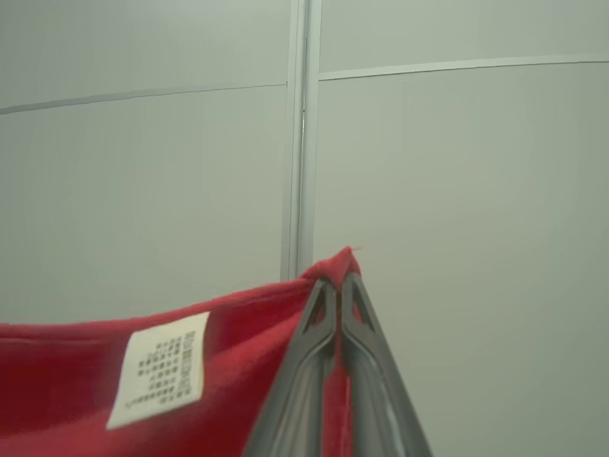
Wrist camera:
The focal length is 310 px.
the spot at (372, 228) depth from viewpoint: 65.2 cm
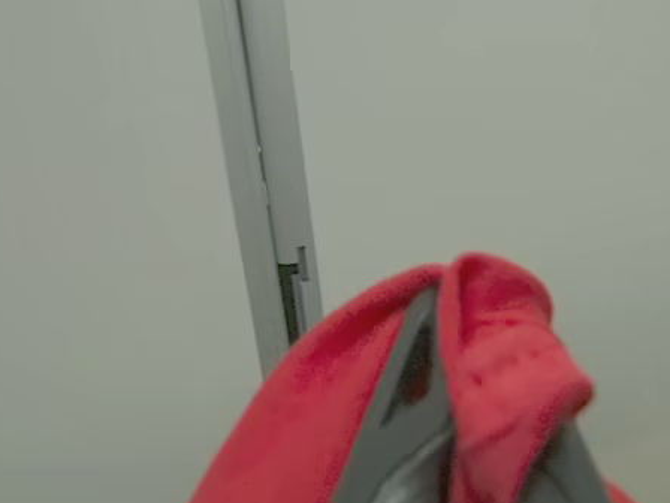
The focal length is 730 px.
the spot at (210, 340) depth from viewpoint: 71.1 cm
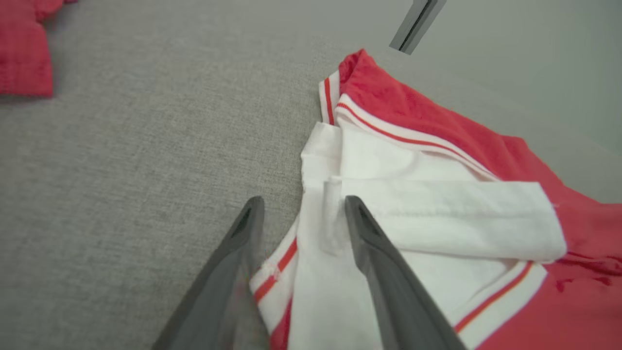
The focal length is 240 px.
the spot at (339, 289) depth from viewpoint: 9.8 cm
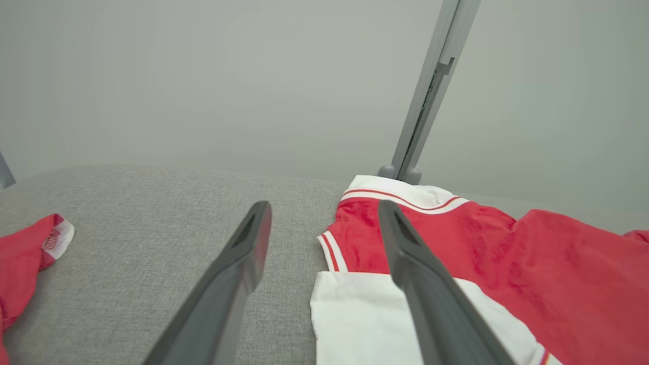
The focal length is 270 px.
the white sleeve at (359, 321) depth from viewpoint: 17.1 cm
